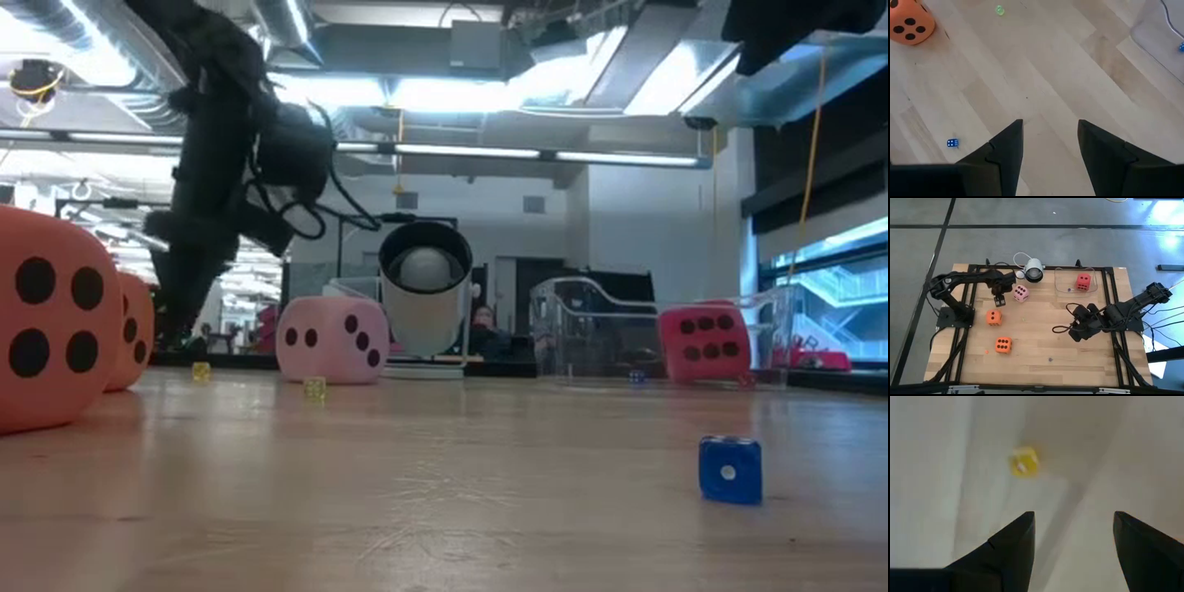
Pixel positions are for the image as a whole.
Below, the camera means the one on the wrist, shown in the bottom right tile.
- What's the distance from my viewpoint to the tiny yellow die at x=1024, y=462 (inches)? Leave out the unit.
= 6.0
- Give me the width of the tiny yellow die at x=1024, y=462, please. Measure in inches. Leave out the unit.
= 0.7
